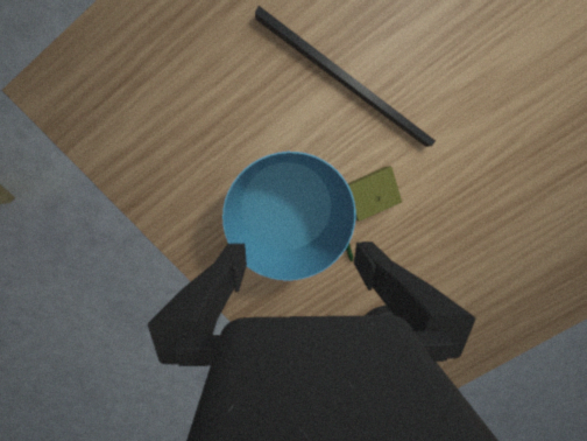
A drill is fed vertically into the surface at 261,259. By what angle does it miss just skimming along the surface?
~7°.
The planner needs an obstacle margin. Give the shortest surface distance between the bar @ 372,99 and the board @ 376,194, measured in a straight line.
~1.9 inches.
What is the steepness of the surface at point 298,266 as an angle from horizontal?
~85°.
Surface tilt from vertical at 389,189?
~90°.
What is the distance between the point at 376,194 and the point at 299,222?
~4.4 inches.
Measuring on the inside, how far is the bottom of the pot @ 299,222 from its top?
~2.6 inches.
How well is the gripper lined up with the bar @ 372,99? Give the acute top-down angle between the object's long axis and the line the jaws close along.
~31°.
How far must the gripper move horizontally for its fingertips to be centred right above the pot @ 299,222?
~0.3 inches.
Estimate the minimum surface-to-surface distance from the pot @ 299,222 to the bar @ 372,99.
~3.9 inches.
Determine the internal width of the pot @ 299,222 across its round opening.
~5.6 inches.
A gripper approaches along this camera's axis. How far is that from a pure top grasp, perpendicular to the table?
~16°.
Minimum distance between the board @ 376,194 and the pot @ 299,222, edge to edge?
~0.6 inches.
